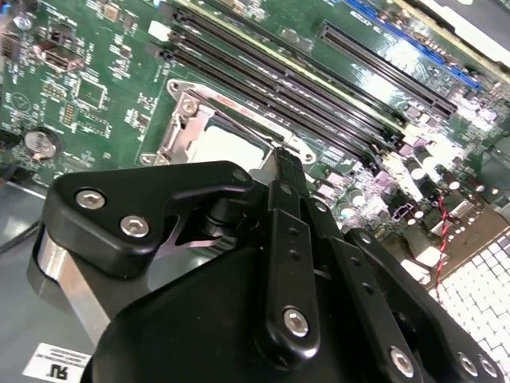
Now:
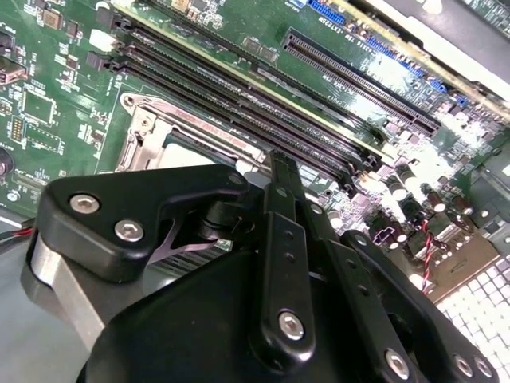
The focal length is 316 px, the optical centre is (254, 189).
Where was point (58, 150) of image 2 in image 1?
[105, 133]
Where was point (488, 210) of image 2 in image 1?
[498, 188]
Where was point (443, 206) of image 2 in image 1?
[457, 184]
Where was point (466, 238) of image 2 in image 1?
[478, 214]
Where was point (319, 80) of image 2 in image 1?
[349, 68]
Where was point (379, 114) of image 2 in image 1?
[401, 99]
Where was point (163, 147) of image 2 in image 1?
[204, 130]
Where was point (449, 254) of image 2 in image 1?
[462, 228]
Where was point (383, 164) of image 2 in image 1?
[405, 144]
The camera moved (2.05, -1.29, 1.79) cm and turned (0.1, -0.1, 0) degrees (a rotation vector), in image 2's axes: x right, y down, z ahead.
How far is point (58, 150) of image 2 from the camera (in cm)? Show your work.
In image 1: (105, 133)
Lens distortion: small
Without the rotation = (105, 133) rotated by (-0.1, 0.1, 0) degrees = (106, 134)
Shift in x = 106 - 58 = 48 px
Pixels from centre = 106 - 254 = -148 px
Depth = (focal length × move right - pixels from centre × move ahead) / shift = (316 × 2.05 - (-148) × 1.79) / 48 = (647.8 - (-264.92)) / 48 = 912.72 / 48 = 19.0 cm
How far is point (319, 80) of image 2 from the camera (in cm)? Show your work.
In image 1: (349, 68)
Lens distortion: small
Without the rotation = (349, 68) rotated by (-0.1, 0.1, 0) degrees = (350, 69)
Shift in x = 350 - 319 = 31 px
Pixels from centre = 350 - 254 = 96 px
Depth = (focal length × move right - pixels from centre × move ahead) / shift = (316 × 2.05 - 96 × 1.79) / 31 = (647.8 - 171.84) / 31 = 475.96 / 31 = 15.4 cm
